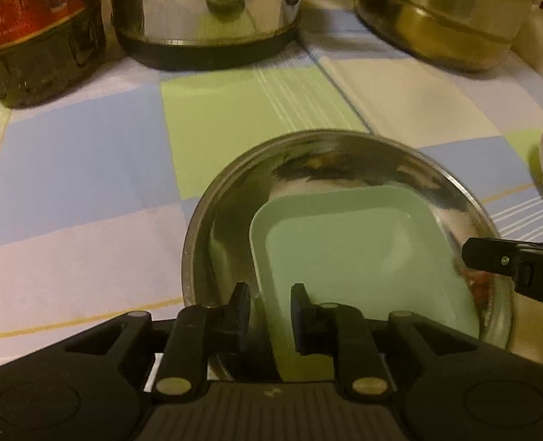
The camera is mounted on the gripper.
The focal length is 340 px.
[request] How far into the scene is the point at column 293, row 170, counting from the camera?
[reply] About 223 mm
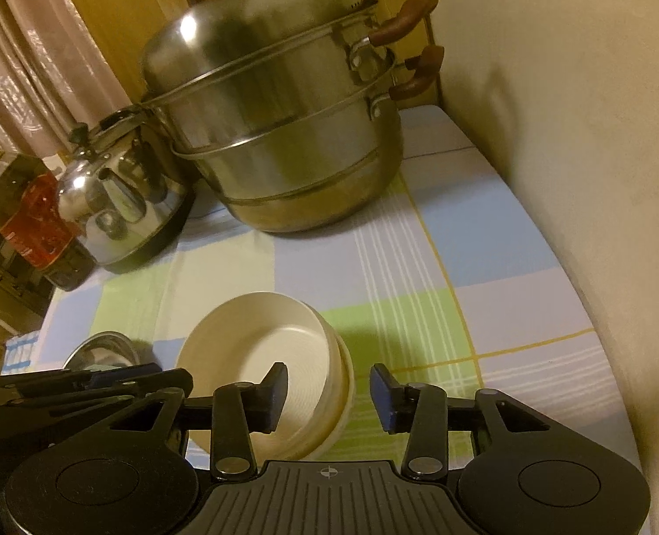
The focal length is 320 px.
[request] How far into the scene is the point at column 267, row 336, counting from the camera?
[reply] About 252 mm
